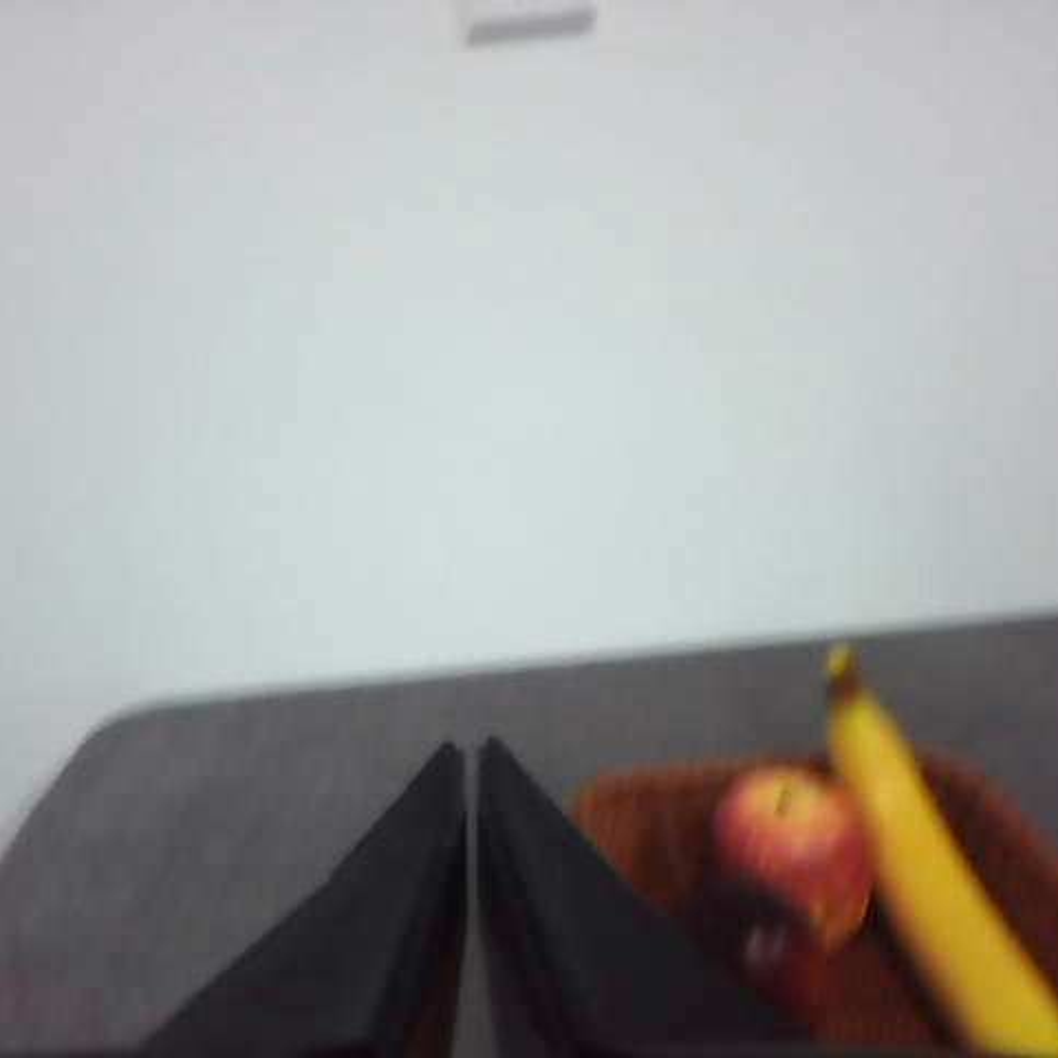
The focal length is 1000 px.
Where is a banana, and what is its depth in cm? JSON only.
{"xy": [977, 970], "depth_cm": 37.0}
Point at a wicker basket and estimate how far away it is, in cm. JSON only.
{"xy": [644, 816], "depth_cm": 48.8}
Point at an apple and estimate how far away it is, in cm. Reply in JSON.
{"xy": [787, 827], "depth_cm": 41.5}
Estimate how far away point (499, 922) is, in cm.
10.3
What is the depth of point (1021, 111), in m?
0.67
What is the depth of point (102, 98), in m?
0.63
